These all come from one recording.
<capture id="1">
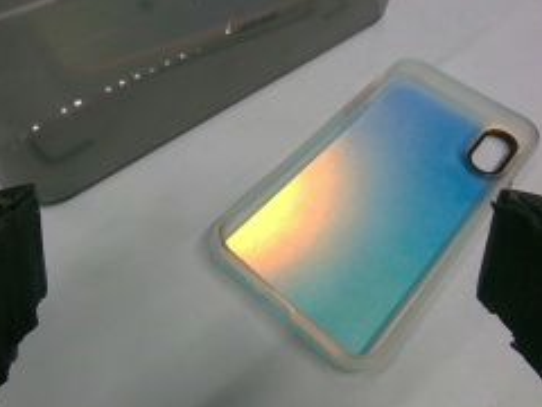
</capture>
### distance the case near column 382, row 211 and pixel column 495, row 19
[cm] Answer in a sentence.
The distance is about 16.1 cm.

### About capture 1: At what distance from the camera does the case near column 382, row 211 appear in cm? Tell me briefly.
About 20.9 cm from the camera.

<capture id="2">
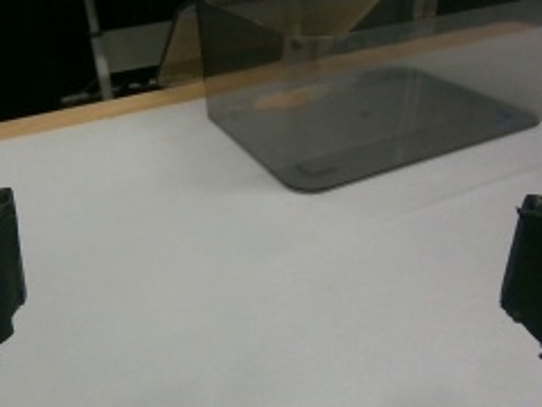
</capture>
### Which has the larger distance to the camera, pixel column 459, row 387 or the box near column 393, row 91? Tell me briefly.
Probably the box near column 393, row 91.

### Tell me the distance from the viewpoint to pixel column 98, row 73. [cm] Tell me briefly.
Looks like 167.3 cm.

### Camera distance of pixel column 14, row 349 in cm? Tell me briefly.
Somewhere near 21.2 cm.

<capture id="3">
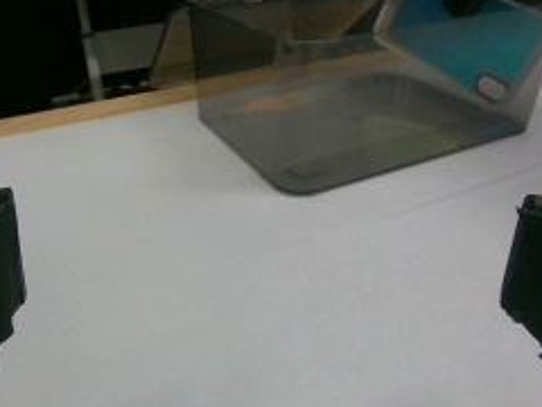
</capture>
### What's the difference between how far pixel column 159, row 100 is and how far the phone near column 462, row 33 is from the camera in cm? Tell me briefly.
Roughly 15.5 cm farther from the camera.

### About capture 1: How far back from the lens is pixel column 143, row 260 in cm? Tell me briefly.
Roughly 18.0 cm from the viewpoint.

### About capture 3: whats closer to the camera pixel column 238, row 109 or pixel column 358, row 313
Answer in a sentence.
It's pixel column 358, row 313.

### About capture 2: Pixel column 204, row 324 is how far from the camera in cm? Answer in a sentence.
It's about 22.6 cm away.

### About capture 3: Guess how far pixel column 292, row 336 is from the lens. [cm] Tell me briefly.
Looks like 22.4 cm.

